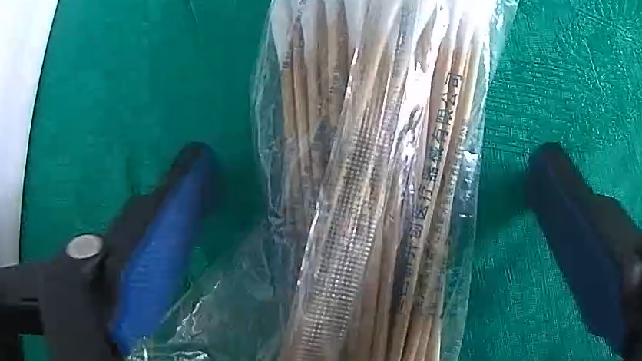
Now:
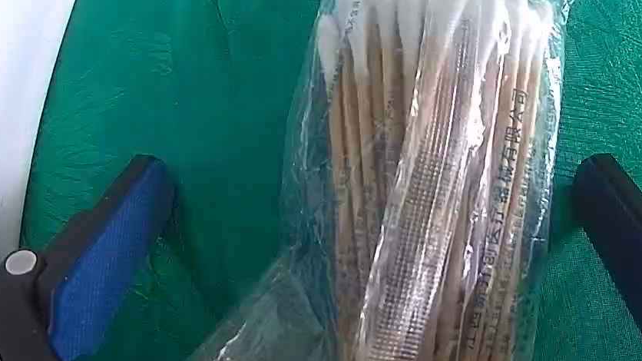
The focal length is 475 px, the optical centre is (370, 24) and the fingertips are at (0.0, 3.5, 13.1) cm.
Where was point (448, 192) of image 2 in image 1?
[380, 172]
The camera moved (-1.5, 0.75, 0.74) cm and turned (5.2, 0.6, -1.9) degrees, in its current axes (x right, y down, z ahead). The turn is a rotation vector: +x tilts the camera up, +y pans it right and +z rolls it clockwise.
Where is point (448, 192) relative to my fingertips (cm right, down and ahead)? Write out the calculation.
Match in image 1: (380, 172)
Lens distortion: small
Corrected for the turn = (380, 172) rotated by (-5.2, -0.6, 1.9) degrees = (369, 221)
Shift in x = 369 - 448 = -79 px
Pixels from centre = 369 - 370 = -1 px
Depth = (focal length * move right - pixels from centre * move ahead) / shift = (475 * (-1.5) - (-1) * 0.74) / (-79) = (-712.5 - (-0.74)) / (-79) = -711.76 / (-79) = 9.0 cm
Right of the camera ≈ 1.6 cm
Down from the camera ≈ 3.4 cm
From the fingertips = (right, down, depth) - fingertips = (1.6, 3.4, 9.0) - (0.0, 3.5, 13.1) = (1.6, -0.1, -4.1) cm
Is that point where the fingertips would close? maybe
